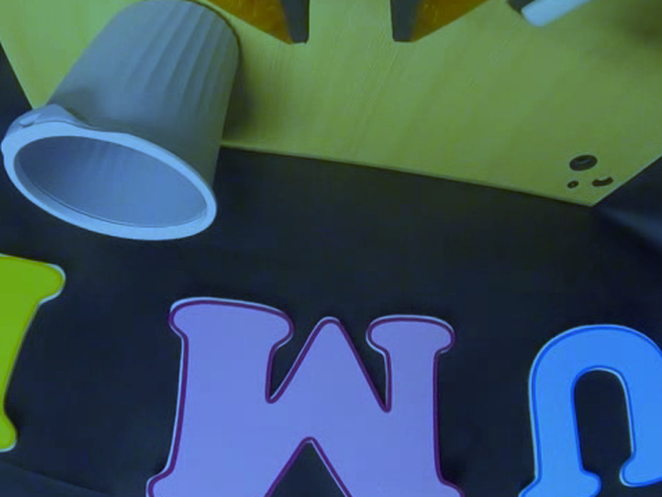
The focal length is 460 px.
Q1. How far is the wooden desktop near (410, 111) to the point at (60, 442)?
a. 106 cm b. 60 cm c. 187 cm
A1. b

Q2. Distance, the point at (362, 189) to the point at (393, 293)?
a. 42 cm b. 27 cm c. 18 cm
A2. c

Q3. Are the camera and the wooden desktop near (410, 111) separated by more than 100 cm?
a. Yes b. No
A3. b

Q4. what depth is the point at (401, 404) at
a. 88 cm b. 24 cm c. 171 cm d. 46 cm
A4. d

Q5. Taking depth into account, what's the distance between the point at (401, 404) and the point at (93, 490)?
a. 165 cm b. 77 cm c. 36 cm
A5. c

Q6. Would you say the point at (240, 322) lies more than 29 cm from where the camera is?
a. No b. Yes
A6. b

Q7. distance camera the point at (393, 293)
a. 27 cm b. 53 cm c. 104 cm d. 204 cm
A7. b

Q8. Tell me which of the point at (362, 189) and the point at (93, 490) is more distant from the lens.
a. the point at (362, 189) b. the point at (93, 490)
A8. a

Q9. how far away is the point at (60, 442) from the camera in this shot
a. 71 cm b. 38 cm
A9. b

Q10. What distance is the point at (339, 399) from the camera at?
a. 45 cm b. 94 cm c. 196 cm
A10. a

